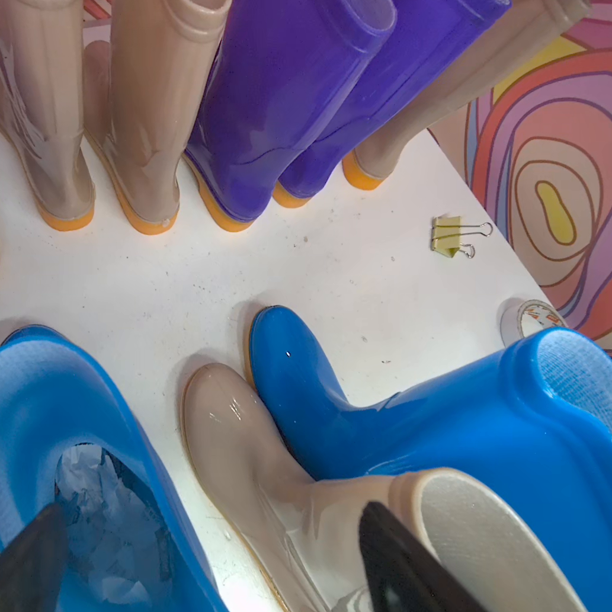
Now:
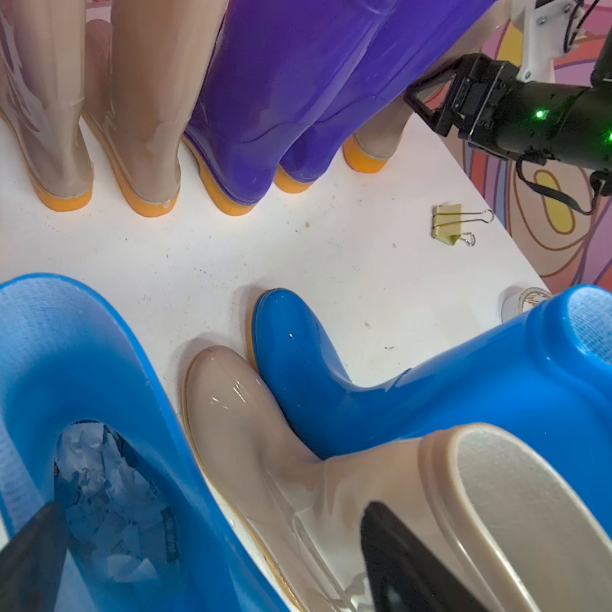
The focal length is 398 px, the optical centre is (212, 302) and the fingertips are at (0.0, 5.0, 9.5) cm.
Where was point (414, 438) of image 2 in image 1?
[390, 473]
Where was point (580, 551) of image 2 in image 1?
[542, 588]
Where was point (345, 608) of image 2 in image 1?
out of view
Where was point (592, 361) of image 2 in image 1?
[558, 404]
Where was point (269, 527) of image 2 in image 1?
[263, 543]
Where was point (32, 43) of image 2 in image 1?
[31, 86]
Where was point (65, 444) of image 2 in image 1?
[65, 465]
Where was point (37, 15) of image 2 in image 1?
[36, 63]
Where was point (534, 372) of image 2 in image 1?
[506, 411]
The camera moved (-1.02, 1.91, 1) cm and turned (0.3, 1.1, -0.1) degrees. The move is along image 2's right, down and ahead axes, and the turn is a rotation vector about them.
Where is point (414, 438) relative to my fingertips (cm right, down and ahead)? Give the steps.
In image 1: (390, 473)
Lens distortion: small
Corrected for the turn = (390, 473) rotated by (-0.3, -1.1, 0.1) degrees = (381, 474)
Disparity in y = 474 − 438 = 36 px
Pixels from centre = 474 − 302 = 172 px
Depth = (focal length × move down − pixels from centre × move ahead) / disparity = (398 × 1.91 − 172 × 1) / 36 = (760.18 − 172) / 36 = 588.18 / 36 = 16.3 cm
Right of the camera ≈ 8.3 cm
Down from the camera ≈ 5.2 cm
Offset = (right, down, depth) − fingertips = (8.3, 5.2, 16.3) − (0.0, 5.0, 9.5) = (8.3, 0.2, 6.8) cm
Between the fingers? no
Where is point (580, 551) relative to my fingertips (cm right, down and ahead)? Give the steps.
In image 1: (542, 588)
Lens distortion: small
Corrected for the turn = (542, 588) rotated by (-0.3, -1.1, 0.1) degrees = (530, 587)
Disparity in x = 530 − 580 = -50 px
Pixels from centre = 530 − 212 = 318 px
Depth = (focal length × move right − pixels from centre × move ahead) / disparity = (398 × (-1.02) − 318 × 1) / (-50) = (-405.96 − 318) / (-50) = -723.96 / (-50) = 14.5 cm
Right of the camera ≈ 13.5 cm
Down from the camera ≈ 8.5 cm
Offset = (right, down, depth) − fingertips = (13.5, 8.5, 14.5) − (0.0, 5.0, 9.5) = (13.5, 3.5, 5.0) cm
Between the fingers? no
